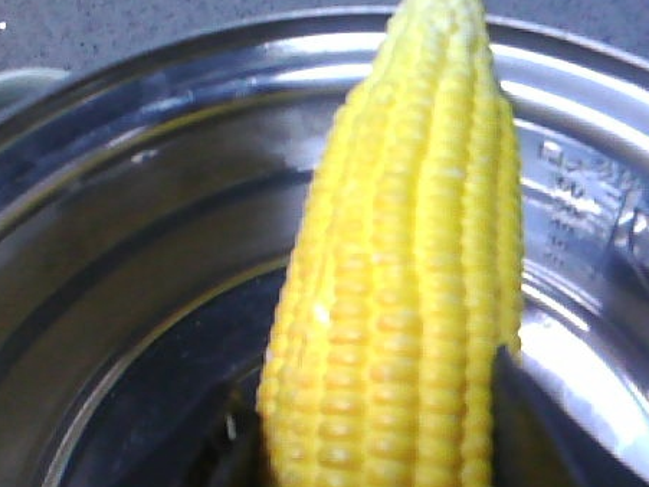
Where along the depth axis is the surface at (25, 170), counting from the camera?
7.3 in

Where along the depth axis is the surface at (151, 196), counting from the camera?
8.0 in

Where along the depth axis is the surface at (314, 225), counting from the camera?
4.7 in

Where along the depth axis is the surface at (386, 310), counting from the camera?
4.0 in

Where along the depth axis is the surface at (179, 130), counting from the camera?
7.8 in

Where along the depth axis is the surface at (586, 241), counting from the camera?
7.3 in

